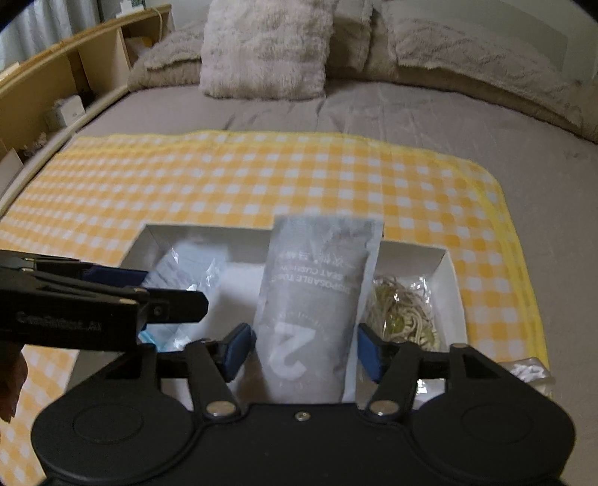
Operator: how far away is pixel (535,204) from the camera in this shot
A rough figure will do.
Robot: 34 centimetres.
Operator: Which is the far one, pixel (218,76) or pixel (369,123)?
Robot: Pixel (218,76).
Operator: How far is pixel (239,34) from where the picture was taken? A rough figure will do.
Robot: 49 centimetres.
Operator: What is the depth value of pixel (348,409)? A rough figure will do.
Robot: 6 centimetres.
